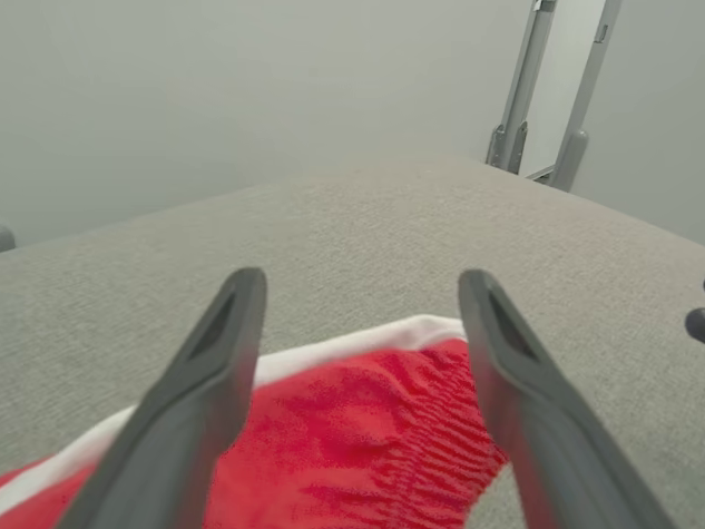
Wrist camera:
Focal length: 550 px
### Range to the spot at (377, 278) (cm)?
32.5 centimetres.

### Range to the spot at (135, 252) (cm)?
33.0 centimetres.

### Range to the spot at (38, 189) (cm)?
60.2 centimetres.

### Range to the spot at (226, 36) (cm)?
67.4 centimetres.

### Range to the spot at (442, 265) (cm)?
34.7 centimetres.

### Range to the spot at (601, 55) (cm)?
122.1 centimetres.

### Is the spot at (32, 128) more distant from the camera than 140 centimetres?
No.

